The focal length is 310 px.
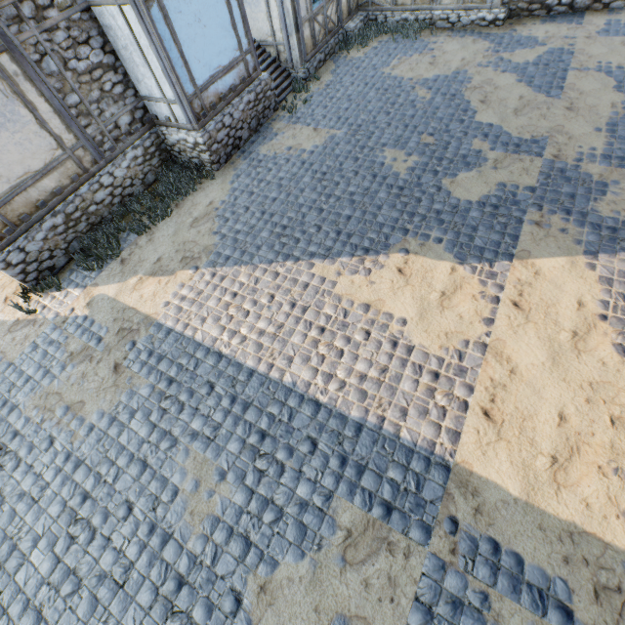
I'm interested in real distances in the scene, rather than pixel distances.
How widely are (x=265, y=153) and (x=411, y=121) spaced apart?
4.10 m

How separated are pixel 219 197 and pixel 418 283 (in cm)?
549

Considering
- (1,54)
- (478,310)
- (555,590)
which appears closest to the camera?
(555,590)

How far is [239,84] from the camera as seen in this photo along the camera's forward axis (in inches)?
341

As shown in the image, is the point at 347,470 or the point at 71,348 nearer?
the point at 347,470

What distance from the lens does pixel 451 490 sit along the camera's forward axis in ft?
13.3

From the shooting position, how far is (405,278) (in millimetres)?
5871

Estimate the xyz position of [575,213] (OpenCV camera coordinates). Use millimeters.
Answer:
(5093, -1918, 6047)

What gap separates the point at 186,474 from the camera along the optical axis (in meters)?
4.67

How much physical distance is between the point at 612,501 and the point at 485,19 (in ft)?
46.4

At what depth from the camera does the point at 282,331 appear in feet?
18.7

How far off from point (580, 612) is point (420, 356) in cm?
321

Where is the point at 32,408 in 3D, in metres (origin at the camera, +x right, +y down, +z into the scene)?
(-5.07, 1.74, 5.67)

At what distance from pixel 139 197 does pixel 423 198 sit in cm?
725

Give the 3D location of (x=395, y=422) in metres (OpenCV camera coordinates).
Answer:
(1.23, 1.61, 4.59)

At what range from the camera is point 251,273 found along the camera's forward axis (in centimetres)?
654

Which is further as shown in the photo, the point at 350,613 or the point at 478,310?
the point at 478,310

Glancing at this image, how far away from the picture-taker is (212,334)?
19.4 feet

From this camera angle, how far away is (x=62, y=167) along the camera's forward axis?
7.07m

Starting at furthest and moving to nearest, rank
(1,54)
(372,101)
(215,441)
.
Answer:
(372,101), (1,54), (215,441)

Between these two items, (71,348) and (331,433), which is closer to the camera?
(331,433)

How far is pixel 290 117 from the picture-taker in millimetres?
9602

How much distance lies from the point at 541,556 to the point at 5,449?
8.08 meters
